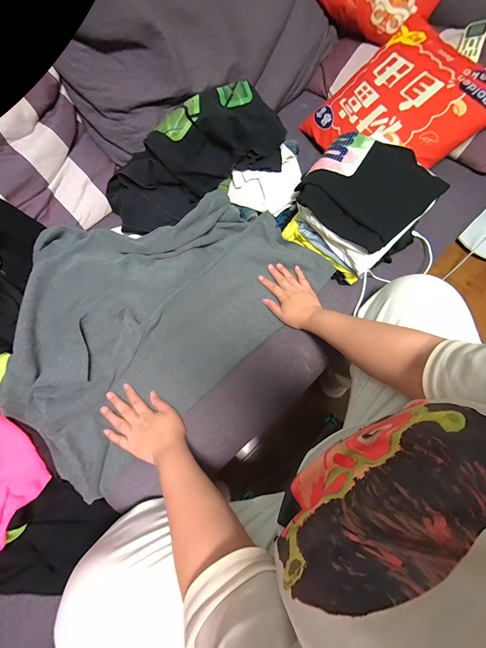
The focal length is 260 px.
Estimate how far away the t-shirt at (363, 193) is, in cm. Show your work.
Opposite edges: (330, 145), (414, 221)
True span ≈ 24.1 cm
Span in pixels = sqrt((414 - 330)^2 + (221 - 145)^2) = 113 px
Depth = focal length * true span / span in pixels = 260 * 24.1 / 113 = 55.5 cm
